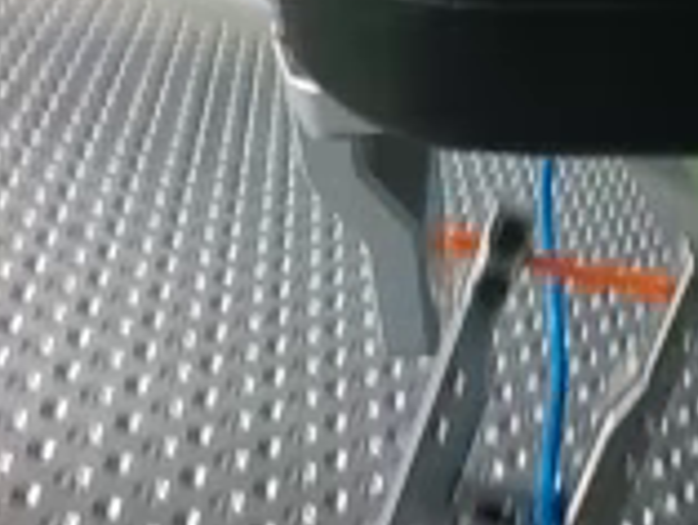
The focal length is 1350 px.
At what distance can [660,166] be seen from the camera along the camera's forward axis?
2.473 ft

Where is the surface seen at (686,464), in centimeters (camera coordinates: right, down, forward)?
(11.6, 7.0, 45.7)

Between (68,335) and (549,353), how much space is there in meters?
0.175

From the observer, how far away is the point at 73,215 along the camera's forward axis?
19.95 inches

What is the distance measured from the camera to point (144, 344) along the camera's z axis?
44.1 cm

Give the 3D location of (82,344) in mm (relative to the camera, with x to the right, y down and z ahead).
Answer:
(-80, 25, 432)

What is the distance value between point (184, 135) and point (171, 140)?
0.47 inches

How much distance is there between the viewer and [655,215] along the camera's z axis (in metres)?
0.671

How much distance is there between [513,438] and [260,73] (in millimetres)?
313

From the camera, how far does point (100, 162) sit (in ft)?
1.818

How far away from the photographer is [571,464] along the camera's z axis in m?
0.437

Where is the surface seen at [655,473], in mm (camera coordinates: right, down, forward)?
(103, 72, 448)

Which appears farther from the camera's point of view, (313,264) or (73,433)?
(313,264)

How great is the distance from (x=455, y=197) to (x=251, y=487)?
10.15 inches

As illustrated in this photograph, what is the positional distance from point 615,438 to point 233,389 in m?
0.266

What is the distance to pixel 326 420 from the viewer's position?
430mm

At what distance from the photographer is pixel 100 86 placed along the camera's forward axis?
2.053 ft

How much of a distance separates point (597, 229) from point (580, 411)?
177mm

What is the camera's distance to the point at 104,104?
60.9cm
